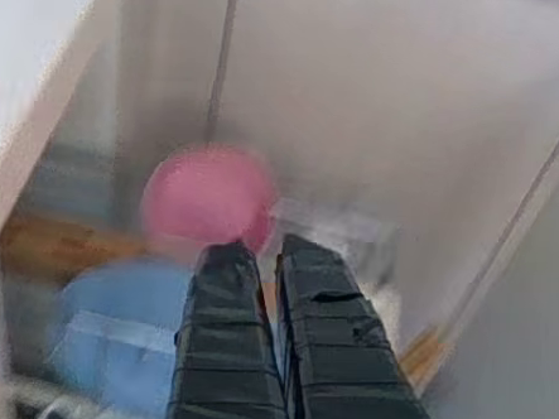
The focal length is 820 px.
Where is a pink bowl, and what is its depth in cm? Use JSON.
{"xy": [210, 196], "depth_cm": 72.5}
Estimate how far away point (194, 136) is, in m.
0.823
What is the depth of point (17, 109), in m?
0.354
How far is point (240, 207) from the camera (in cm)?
72.8
